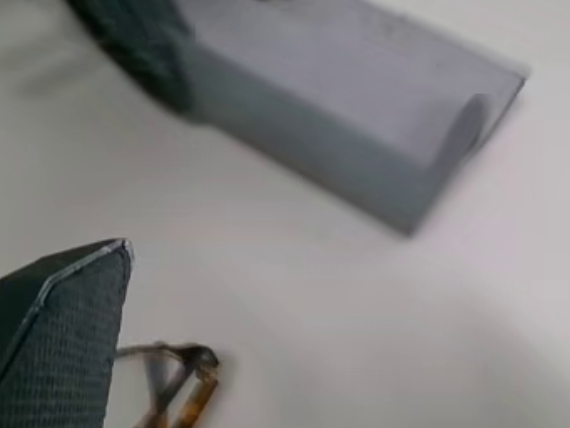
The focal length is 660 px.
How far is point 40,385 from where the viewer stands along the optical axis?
0.231 feet

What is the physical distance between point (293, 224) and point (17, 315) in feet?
0.565

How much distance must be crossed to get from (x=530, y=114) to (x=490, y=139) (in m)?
0.034

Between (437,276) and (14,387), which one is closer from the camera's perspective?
(14,387)

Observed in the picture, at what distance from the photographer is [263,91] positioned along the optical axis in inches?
9.82

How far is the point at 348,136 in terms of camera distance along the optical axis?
0.242 meters

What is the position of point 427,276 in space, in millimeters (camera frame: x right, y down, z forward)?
(50, 22, 232)

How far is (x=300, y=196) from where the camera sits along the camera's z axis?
0.252 metres

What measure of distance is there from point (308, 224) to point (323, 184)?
23mm

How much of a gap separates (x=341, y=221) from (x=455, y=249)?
4.3 centimetres

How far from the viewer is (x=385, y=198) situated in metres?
0.245

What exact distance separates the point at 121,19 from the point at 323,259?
0.113 metres

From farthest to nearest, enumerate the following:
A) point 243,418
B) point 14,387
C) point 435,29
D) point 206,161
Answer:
1. point 435,29
2. point 206,161
3. point 243,418
4. point 14,387

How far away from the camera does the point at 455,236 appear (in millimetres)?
248

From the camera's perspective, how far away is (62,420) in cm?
7.5

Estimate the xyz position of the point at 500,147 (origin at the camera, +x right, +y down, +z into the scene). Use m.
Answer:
(0.096, -0.030, 0.292)

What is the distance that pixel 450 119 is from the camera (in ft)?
0.869

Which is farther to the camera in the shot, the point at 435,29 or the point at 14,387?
the point at 435,29

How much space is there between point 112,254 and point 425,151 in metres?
0.163

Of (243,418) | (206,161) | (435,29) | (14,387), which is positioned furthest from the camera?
(435,29)

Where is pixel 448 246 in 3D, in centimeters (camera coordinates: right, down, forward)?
(6.1, 1.2, 24.4)

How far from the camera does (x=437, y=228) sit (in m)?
0.251

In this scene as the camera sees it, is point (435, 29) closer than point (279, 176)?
No
